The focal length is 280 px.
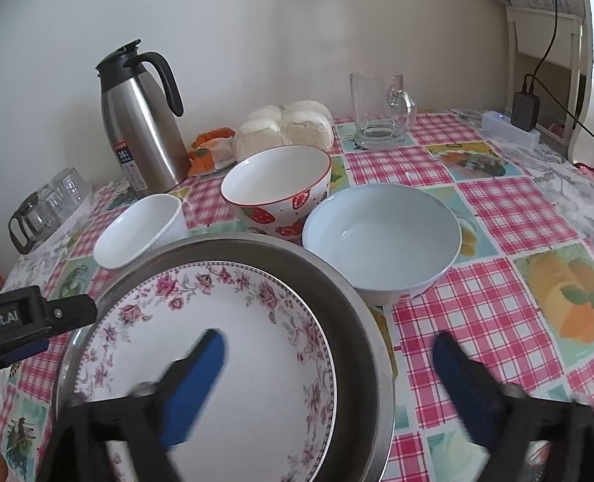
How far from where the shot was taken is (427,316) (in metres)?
0.189

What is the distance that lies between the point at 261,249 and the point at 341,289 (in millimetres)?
67

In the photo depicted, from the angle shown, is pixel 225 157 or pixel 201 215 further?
pixel 225 157

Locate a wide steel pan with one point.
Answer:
(357, 342)

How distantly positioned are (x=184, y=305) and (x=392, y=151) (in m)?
0.354

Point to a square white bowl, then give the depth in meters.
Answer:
(139, 228), 0.305 meters

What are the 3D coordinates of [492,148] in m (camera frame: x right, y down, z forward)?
(0.309, -0.155, 0.353)

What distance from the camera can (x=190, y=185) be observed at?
1.446 ft

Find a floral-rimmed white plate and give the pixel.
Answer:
(193, 338)

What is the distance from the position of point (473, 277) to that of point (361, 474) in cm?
18.4

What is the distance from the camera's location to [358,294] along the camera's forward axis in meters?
0.153

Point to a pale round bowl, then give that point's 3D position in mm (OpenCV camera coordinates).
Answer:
(384, 242), at (70, 1, 217)

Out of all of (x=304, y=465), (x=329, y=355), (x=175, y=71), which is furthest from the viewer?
(x=175, y=71)

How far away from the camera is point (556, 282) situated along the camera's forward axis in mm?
169

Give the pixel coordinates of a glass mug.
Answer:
(378, 110)

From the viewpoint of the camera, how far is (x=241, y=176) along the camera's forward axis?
29.9 cm

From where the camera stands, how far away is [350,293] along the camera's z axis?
0.155 meters

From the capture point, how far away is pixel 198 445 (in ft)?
0.453

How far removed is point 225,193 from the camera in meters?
0.266

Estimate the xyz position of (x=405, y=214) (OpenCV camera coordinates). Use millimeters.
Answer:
(90, -23, 221)

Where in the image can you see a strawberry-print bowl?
(275, 188)

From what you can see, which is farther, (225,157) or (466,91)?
(466,91)
